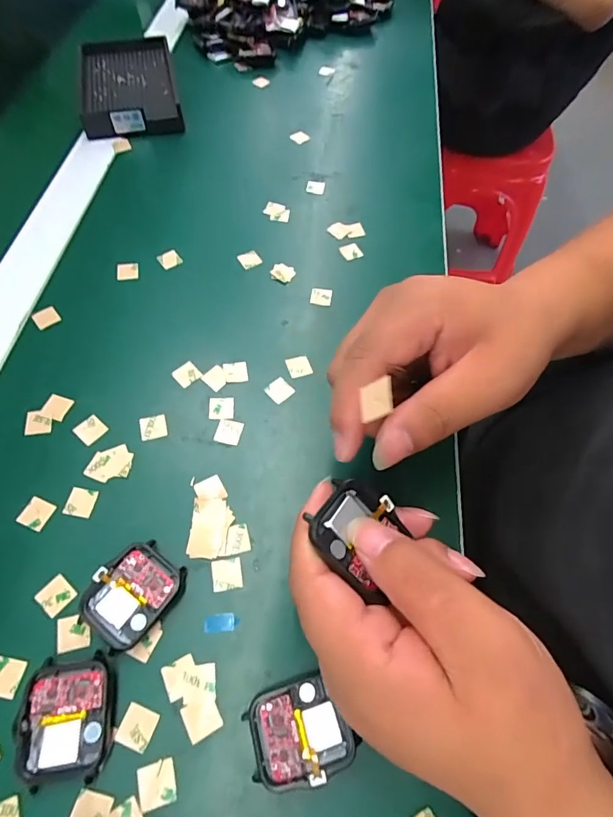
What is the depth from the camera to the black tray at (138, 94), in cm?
43.9
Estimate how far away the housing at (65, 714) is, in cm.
19.8
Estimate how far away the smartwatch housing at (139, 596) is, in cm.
22.2
